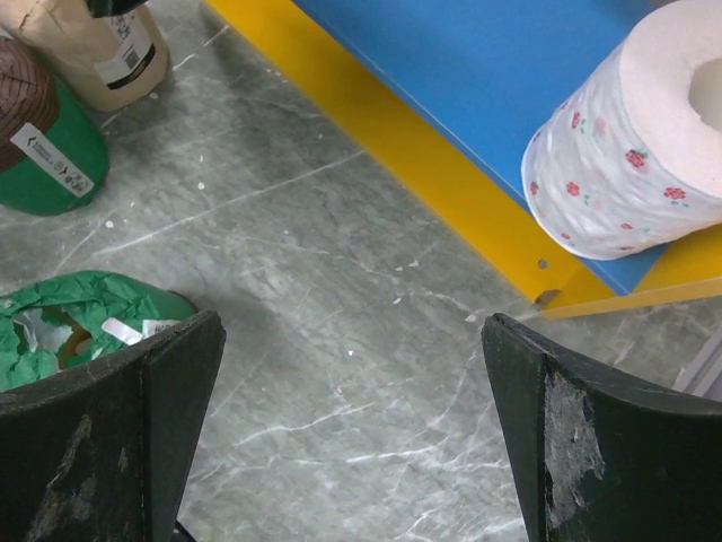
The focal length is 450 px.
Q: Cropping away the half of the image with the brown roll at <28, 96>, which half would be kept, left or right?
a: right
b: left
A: a
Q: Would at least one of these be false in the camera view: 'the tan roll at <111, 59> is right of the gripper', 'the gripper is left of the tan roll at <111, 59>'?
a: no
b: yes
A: b
